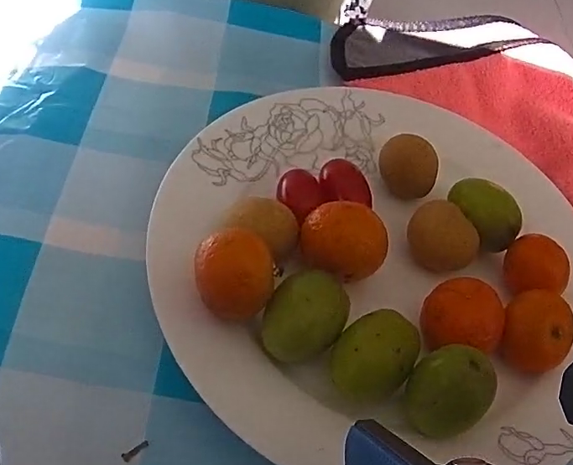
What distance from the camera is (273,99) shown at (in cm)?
30.0

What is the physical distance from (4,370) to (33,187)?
0.089 m

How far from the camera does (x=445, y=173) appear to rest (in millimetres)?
302

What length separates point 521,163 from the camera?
0.307 meters

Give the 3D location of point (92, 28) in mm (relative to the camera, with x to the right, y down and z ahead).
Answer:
(-108, -121, 339)

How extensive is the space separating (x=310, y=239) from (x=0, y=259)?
0.124 meters

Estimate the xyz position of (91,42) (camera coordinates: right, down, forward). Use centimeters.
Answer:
(-10.6, -10.9, 33.0)

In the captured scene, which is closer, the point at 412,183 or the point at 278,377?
the point at 278,377

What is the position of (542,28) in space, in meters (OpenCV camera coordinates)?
(0.519, -0.405, 1.128)

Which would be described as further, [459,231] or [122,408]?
[459,231]

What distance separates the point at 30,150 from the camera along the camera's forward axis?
0.892 feet

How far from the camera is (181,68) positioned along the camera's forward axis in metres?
0.331

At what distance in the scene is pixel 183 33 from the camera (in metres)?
0.346

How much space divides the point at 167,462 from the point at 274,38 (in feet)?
0.832

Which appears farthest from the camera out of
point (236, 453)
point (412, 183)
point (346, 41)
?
point (346, 41)

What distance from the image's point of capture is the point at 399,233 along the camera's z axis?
0.275 meters

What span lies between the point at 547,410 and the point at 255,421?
0.382 ft

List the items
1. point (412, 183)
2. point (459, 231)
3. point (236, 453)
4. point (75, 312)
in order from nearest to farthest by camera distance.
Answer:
point (236, 453) → point (75, 312) → point (459, 231) → point (412, 183)

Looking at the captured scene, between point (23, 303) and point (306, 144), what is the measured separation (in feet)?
0.481

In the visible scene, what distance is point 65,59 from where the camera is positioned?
318mm

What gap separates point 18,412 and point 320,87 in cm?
21.0

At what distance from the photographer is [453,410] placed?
7.92 inches

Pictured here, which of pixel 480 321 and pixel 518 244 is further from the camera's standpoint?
pixel 518 244
